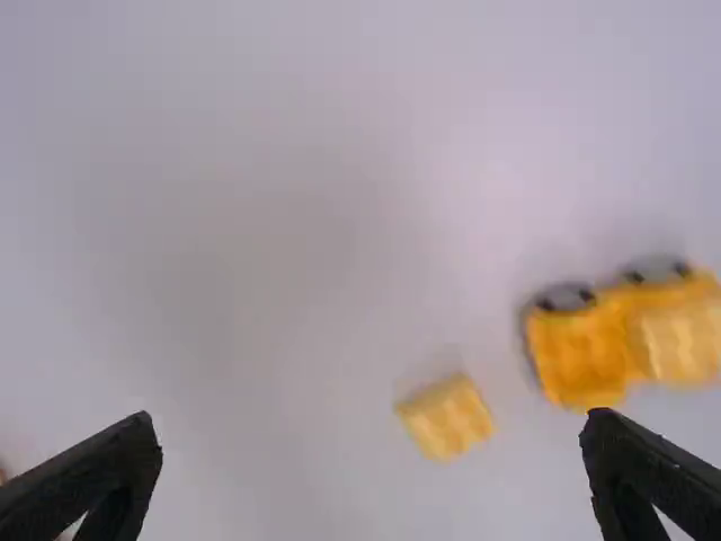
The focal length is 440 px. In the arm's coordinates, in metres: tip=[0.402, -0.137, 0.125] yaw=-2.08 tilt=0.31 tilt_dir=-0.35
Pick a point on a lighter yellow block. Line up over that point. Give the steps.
Lighter yellow block: at (677, 342)
Spot straight below the gripper: (385, 297)
Gap right in the picture ~ 0.139 m
Gap up in the picture ~ -0.015 m
Picture right, in the arm's axes = (cos(yaw), sin(yaw)) = (cos(-2.08), sin(-2.08)) = (-0.487, -0.873)
Picture up, in the arm's axes = (-sin(yaw), cos(yaw)) = (0.873, -0.487)
Move = gap right * picture right + gap up * picture up = 0.139 * (-0.487, -0.873) + (-0.015) * (0.873, -0.487) = (-0.081, -0.114) m
Goal = tip + move = (0.402, -0.137) + (-0.081, -0.114) = (0.321, -0.251) m
Length of the move = sqrt((-0.081)**2 + (-0.114)**2) = 0.140 m
Already lined up (within 0.02 m)? 0.140 >= 0.02, so no
